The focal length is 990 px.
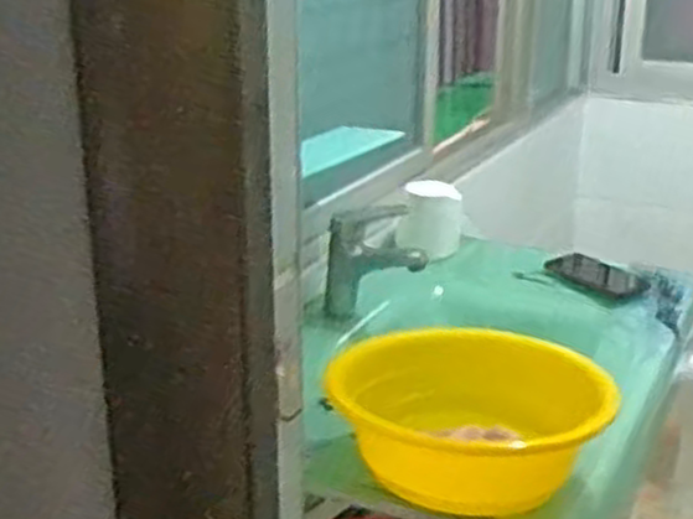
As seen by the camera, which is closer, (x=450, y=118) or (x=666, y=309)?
(x=666, y=309)

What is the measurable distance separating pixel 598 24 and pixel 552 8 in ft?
0.47

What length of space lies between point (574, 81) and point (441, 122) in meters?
0.39

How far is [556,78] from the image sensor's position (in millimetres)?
2657

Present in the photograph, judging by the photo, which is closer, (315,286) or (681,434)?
(315,286)

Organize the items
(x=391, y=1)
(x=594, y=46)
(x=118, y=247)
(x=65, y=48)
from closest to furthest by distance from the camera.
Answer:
(x=65, y=48) < (x=118, y=247) < (x=391, y=1) < (x=594, y=46)

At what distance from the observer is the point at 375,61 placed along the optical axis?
4.963ft

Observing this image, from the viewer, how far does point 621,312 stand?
1.43 metres

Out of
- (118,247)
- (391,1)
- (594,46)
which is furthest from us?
(594,46)

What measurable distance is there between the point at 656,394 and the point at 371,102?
611 mm

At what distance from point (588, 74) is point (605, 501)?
1899mm

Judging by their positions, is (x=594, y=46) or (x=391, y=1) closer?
(x=391, y=1)

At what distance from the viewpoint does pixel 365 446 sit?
0.97 metres

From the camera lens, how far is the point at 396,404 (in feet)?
3.48

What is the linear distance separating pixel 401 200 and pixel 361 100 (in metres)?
0.19

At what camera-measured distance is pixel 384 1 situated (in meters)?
1.51

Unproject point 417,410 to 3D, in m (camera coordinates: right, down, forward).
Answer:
(0.077, 0.164, 1.075)

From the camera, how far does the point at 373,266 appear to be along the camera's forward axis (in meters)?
1.37

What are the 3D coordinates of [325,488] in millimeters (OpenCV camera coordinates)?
(-23, 247, 1069)

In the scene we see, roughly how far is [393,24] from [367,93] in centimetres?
12.5

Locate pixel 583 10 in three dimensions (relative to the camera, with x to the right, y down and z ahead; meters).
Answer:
(0.631, -0.664, 2.627)

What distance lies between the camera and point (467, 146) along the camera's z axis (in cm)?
211.7

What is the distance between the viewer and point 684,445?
2348mm
